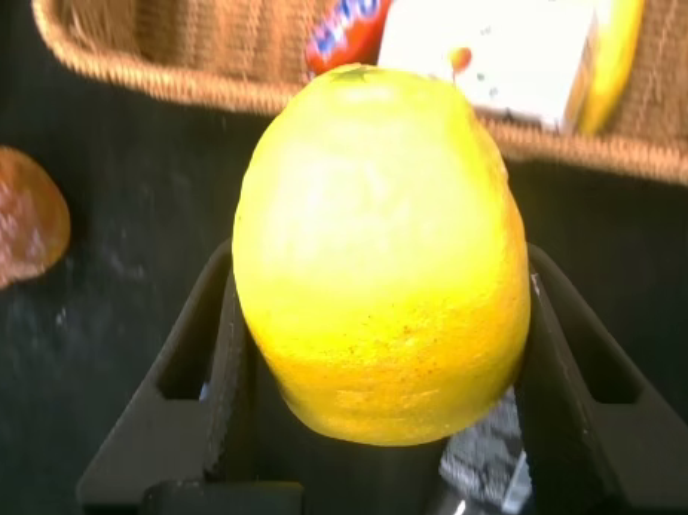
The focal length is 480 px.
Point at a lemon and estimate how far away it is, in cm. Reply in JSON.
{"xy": [381, 254], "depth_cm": 8.3}
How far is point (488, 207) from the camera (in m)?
0.086
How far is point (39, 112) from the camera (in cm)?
27.3
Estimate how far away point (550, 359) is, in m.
0.096
